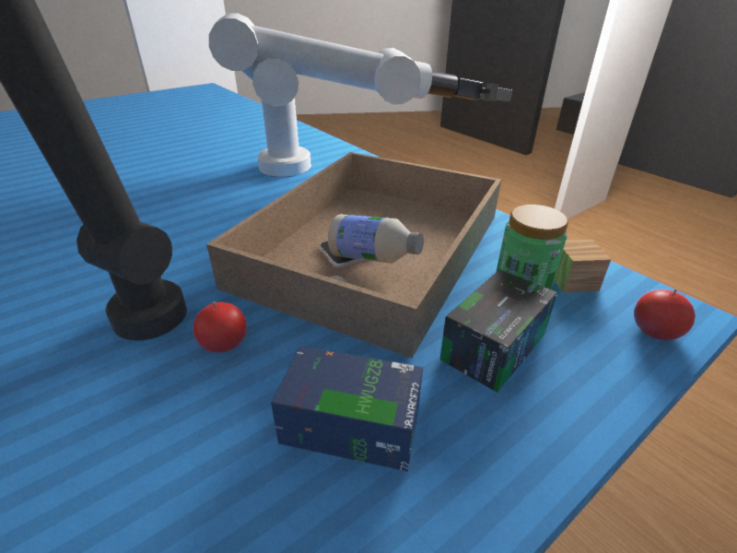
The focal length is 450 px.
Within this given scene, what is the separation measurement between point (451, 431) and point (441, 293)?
19.0 cm

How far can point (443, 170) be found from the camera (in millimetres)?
812

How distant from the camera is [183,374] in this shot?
50.7 cm

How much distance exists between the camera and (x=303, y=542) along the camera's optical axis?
0.361m

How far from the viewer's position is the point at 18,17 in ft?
1.159

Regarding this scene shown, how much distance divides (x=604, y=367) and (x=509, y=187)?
2103 millimetres

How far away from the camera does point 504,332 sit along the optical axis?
46.7 cm

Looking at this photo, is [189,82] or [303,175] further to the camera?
[189,82]

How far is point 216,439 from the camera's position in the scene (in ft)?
1.439

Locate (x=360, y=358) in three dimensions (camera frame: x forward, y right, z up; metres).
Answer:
(0.443, -0.008, -0.082)

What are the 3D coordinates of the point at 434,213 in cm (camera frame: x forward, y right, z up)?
(83.0, 12.2, 11.7)

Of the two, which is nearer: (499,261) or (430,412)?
(430,412)

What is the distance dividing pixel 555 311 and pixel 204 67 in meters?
1.776

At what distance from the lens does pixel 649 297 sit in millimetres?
545

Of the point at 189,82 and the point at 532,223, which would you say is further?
the point at 189,82

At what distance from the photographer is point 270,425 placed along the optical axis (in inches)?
17.80

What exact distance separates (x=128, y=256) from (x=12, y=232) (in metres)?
0.453
